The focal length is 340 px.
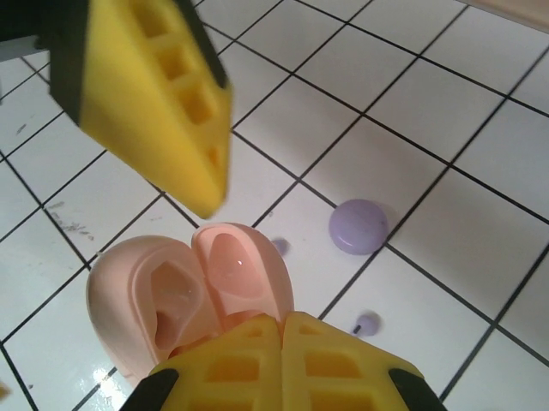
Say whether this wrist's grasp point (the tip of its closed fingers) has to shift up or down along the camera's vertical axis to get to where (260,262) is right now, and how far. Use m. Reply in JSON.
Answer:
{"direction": "up", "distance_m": 0.022}

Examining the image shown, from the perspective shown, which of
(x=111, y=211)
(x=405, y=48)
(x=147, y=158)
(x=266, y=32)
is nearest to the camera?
(x=147, y=158)

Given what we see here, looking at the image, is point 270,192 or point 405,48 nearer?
point 270,192

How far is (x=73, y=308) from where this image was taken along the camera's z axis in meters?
0.312

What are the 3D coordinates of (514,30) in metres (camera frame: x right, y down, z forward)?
(0.262, -0.195, 0.366)

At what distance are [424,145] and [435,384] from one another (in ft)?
0.682

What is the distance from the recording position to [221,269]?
0.088 m

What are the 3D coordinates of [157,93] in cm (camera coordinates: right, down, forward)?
(-2.9, -2.9, 8.5)

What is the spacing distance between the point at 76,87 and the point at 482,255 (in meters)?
0.298

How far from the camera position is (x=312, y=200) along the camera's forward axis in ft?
1.050

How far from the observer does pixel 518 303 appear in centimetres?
25.7

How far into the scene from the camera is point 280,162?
34.3 cm

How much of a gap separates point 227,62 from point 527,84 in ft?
1.067

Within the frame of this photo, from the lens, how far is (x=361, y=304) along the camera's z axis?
0.275 meters

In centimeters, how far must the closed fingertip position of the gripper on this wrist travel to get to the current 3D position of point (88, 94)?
9.1

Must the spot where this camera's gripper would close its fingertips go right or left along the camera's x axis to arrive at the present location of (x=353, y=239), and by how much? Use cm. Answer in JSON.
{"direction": "right", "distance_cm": 6.4}

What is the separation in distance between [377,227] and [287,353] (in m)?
0.226

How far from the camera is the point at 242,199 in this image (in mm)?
332

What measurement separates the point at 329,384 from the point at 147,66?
0.265ft

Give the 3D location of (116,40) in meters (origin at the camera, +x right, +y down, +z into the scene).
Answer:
(-0.039, -0.041, 0.082)

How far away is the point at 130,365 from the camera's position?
0.085 metres

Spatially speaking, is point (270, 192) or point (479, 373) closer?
point (479, 373)

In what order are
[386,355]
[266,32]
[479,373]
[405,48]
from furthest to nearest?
[266,32]
[405,48]
[479,373]
[386,355]

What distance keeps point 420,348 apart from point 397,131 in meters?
0.202

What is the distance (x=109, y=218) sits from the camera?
1.139 feet

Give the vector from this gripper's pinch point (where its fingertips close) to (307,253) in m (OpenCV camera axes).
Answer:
(0.027, 0.004, 0.207)

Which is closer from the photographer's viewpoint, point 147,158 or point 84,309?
point 147,158
